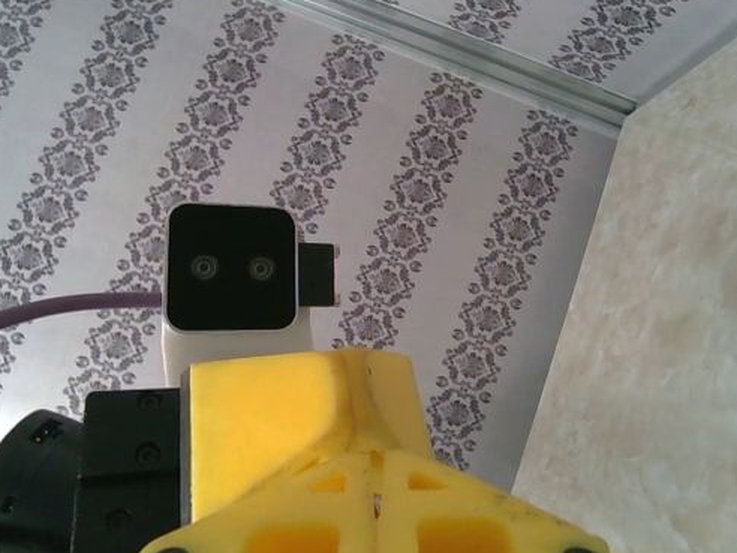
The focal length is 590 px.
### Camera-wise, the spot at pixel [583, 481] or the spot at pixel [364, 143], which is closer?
the spot at pixel [583, 481]

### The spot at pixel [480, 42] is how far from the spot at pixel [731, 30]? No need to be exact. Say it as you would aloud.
twenty-eight centimetres

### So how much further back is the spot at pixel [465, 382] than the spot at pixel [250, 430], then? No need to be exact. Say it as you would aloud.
sixty centimetres

